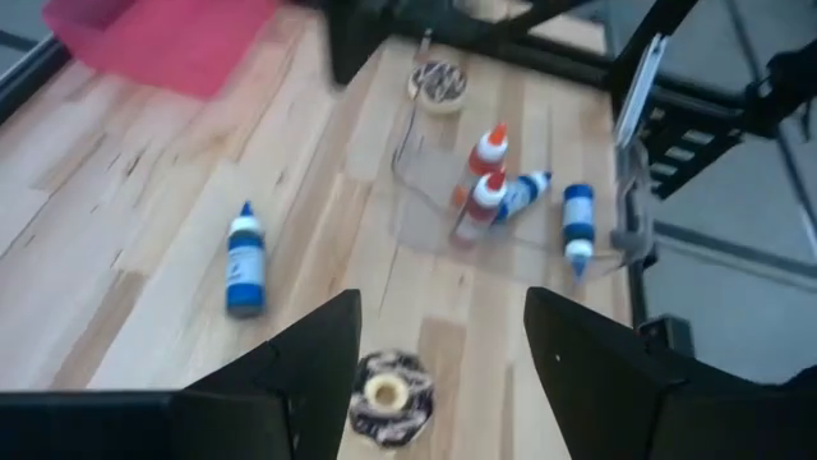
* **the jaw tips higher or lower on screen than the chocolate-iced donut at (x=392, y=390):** Higher
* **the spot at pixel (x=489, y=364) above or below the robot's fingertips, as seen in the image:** Below
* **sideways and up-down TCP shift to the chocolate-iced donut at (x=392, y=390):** Left: 0.027 m, down: 0.190 m
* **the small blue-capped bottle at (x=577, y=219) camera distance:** 0.474 m
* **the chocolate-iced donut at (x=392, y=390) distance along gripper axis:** 0.189 m
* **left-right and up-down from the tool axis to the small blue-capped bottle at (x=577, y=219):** Right: 0.180 m, down: 0.090 m
